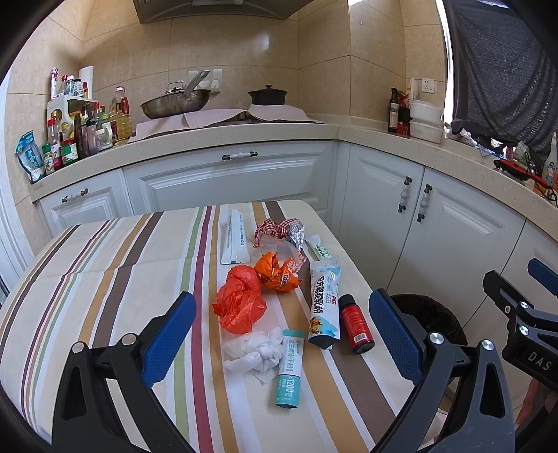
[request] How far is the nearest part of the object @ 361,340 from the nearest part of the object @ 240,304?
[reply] 0.081 m
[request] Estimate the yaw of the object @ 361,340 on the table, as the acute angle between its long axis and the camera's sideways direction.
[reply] 81°
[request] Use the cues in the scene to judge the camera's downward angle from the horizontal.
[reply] 29°
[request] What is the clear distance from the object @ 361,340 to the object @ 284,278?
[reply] 0.052 m
